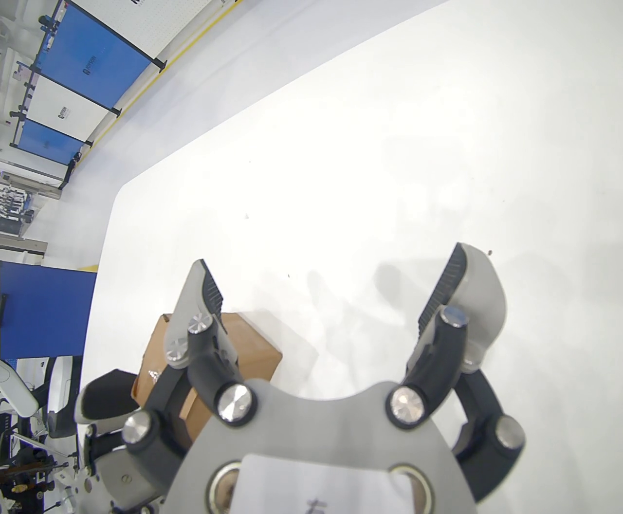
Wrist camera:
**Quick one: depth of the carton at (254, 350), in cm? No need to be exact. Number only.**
20

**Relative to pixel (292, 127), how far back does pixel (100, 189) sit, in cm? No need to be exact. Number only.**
279

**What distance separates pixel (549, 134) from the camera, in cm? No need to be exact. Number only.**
16

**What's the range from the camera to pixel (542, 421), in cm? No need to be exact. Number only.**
13

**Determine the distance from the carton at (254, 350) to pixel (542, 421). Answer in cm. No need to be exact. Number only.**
20

